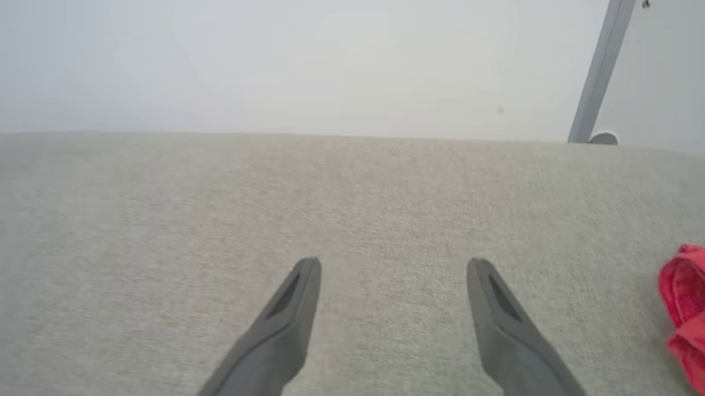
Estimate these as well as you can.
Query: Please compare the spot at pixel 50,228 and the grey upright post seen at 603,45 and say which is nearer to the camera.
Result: the spot at pixel 50,228
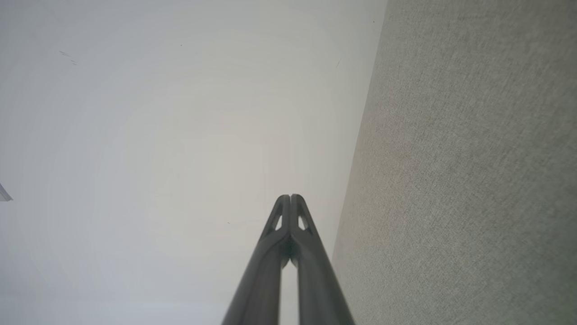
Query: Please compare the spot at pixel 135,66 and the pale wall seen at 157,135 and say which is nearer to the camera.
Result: the spot at pixel 135,66
